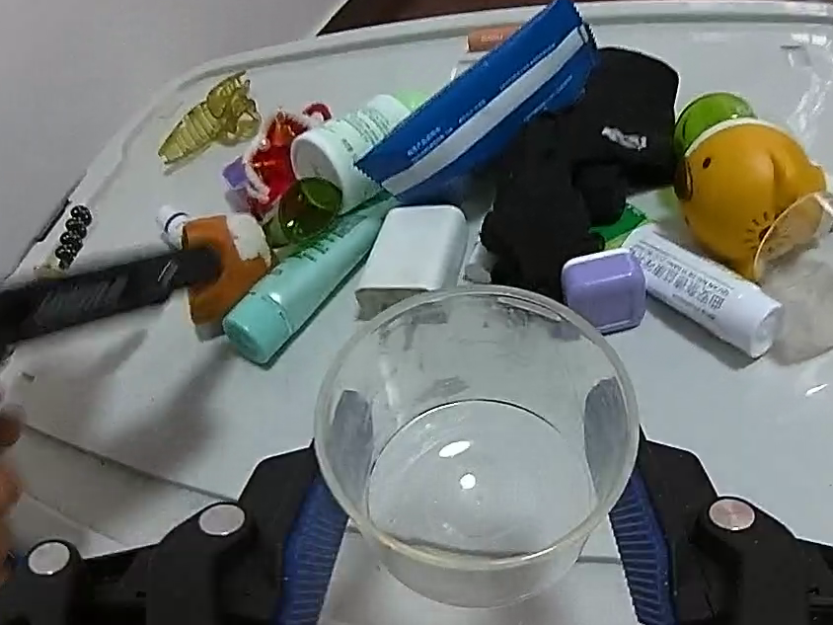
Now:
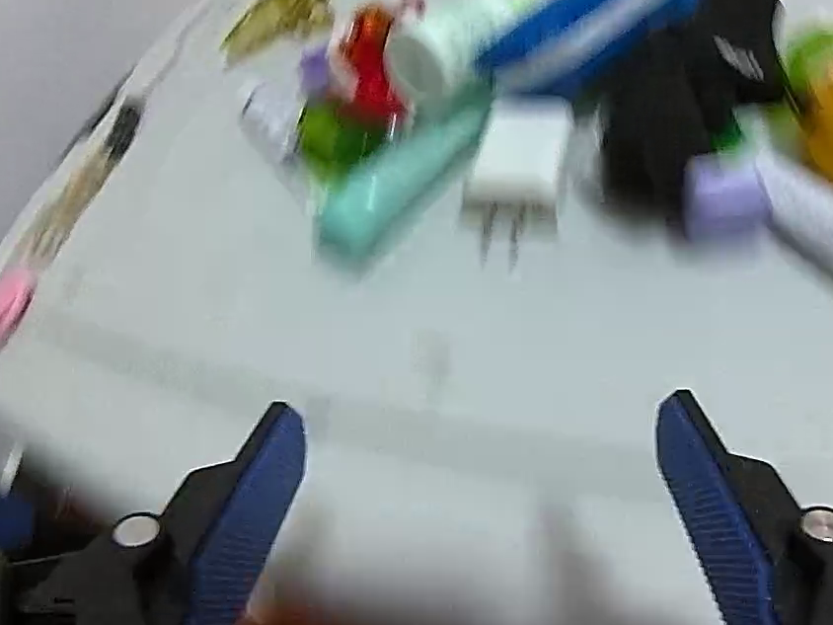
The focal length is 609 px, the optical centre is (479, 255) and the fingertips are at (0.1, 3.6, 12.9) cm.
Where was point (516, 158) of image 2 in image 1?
[404, 257]
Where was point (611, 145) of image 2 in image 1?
[487, 239]
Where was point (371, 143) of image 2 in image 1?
[276, 251]
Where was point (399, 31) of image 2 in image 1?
[302, 139]
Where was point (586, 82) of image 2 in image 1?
[472, 177]
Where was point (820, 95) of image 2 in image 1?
[693, 163]
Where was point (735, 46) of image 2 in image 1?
[621, 124]
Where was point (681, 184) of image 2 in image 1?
[561, 269]
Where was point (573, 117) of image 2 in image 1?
[464, 211]
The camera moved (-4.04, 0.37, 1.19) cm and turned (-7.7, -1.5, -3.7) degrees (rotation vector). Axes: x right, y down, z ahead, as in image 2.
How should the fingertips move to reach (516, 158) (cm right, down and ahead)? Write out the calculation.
Same point in image 1: (404, 257)
Lens distortion: small
Without the rotation = (404, 257) rotated by (7.7, 1.5, 3.7) degrees = (422, 170)
Disparity in x = 422 - 516 = -94 px
Pixels from centre = 422 - 479 = -57 px
Depth = (focal length · move right - pixels from centre · move ahead) / disparity = (609 · (-4.04) - (-57) · 1.19) / (-94) = (-2460.36 - (-67.83)) / (-94) = -2392.53 / (-94) = 25.5 cm
Right of the camera = (x - centre x) · depth / focal length = (516 - 479) · 25.5 / 609 = 1.5 cm
Down from the camera = (y - centre y) · depth / focal length = (158 - 255) · 25.5 / 609 = -4.1 cm
Offset = (right, down, depth) - fingertips = (1.5, -4.1, 25.5) - (0.1, 3.6, 12.9) = (1.4, -7.7, 12.6) cm
If I closed now, would that point be between the fingertips? no
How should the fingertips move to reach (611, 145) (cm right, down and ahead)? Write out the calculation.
Same point in image 1: (487, 239)
Lens distortion: small
Without the rotation = (487, 239) rotated by (7.7, 1.5, 3.7) degrees = (507, 157)
Disparity in x = 507 - 611 = -104 px
Pixels from centre = 507 - 479 = 28 px
Depth = (focal length · move right - pixels from centre · move ahead) / disparity = (609 · (-4.04) - 28 · 1.19) / (-104) = (-2460.36 - 33.32) / (-104) = -2493.68 / (-104) = 24.0 cm
Right of the camera ≈ 5.3 cm
Down from the camera ≈ -4.5 cm
Offset = (right, down, depth) - fingertips = (5.3, -4.5, 24.0) - (0.1, 3.6, 12.9) = (5.2, -8.1, 11.1) cm
If I closed now, would that point be between the fingertips? no
